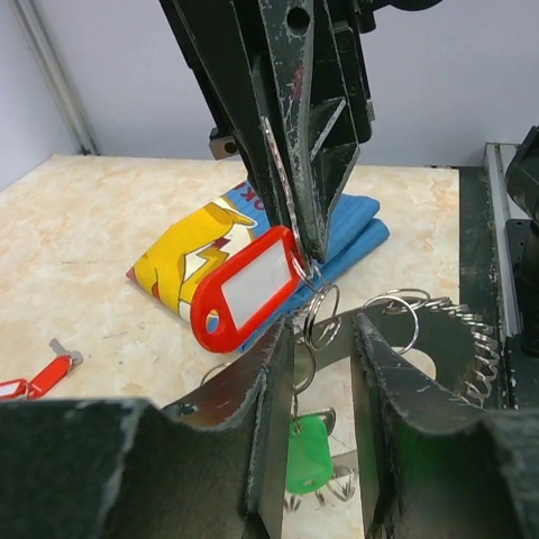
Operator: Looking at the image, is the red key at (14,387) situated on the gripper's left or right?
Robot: Pretty sure it's left.
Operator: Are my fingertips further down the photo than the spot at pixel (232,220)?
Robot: Yes.
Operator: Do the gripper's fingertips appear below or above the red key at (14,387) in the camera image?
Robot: In the camera image, the gripper's fingertips are above the red key at (14,387).
